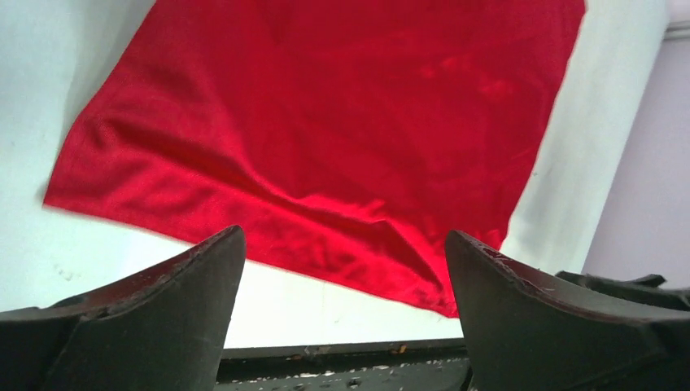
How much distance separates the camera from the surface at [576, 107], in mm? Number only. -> 534
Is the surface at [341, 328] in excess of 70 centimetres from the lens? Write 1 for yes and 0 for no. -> 0
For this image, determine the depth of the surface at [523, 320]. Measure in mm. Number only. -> 84
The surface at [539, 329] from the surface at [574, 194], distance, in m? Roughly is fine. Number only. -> 0.64
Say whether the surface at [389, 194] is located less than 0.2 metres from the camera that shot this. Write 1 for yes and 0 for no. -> 0
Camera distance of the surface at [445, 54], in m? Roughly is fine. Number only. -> 0.32
